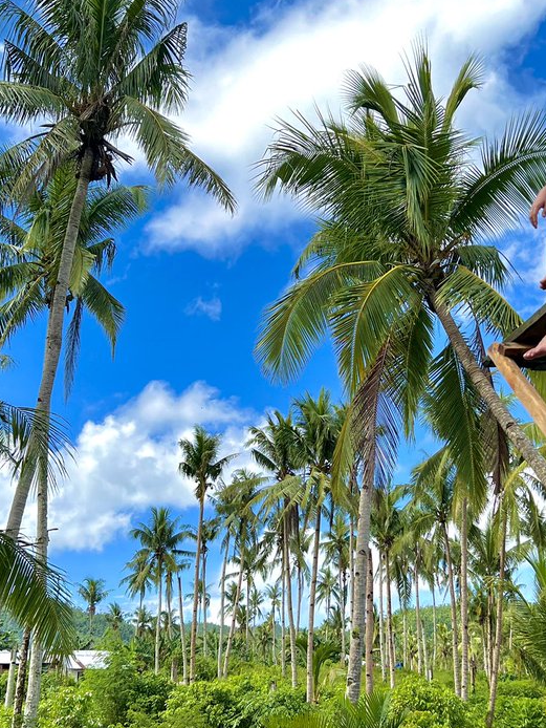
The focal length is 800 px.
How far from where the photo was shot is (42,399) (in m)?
15.2

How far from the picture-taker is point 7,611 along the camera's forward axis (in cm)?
1036

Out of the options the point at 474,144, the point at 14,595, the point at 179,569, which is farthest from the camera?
the point at 179,569

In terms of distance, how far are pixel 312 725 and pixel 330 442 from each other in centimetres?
1772

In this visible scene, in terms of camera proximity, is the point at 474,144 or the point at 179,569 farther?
the point at 179,569

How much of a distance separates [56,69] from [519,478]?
13.8 metres

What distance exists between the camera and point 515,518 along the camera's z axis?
85.9 feet

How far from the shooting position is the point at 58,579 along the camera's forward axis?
993 centimetres

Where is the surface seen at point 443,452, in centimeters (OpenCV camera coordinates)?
(491, 255, 2246)

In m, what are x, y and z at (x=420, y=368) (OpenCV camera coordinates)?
(2.51, 0.09, 13.37)

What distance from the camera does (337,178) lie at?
13.1 meters

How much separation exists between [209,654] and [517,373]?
58199mm

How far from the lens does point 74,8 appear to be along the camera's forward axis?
16.0m

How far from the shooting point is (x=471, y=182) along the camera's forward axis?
41.6ft

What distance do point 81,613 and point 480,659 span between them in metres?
49.7

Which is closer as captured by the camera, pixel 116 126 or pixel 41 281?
pixel 116 126

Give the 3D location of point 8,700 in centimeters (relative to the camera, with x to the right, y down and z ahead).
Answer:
(-840, 1073, 2516)

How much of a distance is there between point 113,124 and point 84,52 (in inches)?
53.7

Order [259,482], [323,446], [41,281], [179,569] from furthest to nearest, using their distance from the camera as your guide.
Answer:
1. [179,569]
2. [259,482]
3. [323,446]
4. [41,281]

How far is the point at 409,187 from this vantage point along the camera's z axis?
11.0 meters

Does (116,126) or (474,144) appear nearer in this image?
(474,144)

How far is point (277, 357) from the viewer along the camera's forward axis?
13388mm

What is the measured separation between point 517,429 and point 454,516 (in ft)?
56.4
